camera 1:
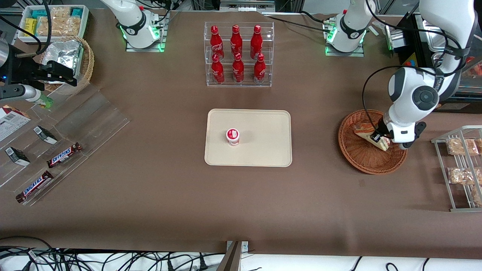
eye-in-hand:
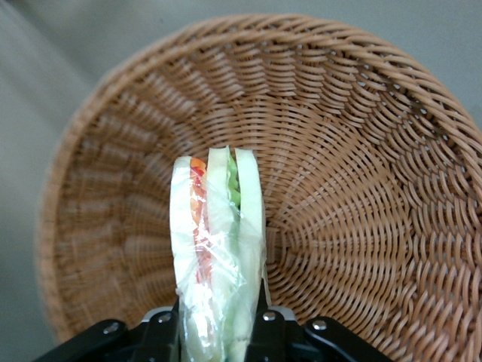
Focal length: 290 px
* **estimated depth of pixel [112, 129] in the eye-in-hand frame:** 192 mm
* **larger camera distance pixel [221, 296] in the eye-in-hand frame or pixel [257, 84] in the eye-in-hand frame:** pixel [257, 84] in the eye-in-hand frame
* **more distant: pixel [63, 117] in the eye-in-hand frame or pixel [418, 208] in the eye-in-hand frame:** pixel [63, 117] in the eye-in-hand frame
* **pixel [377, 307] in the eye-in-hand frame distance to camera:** 208 mm
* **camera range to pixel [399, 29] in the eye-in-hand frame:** 212 mm
